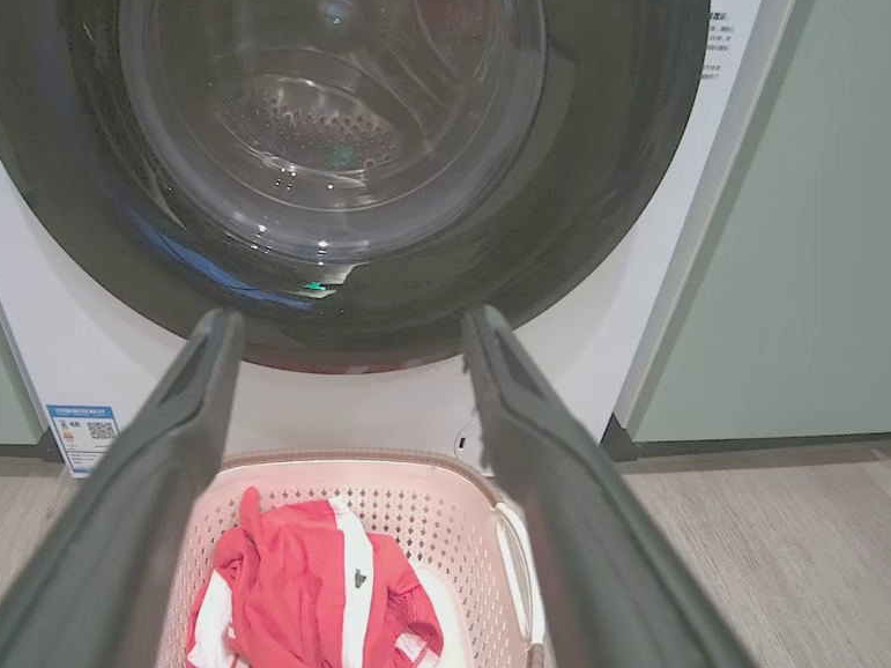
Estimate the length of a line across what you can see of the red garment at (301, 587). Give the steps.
True size ≈ 20.1 cm
Opposite edges: (205, 587), (422, 587)
Size in the image = 422 - 205 = 217 px
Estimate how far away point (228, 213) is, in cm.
49.3
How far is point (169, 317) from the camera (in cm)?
48.4
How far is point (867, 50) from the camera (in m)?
0.42
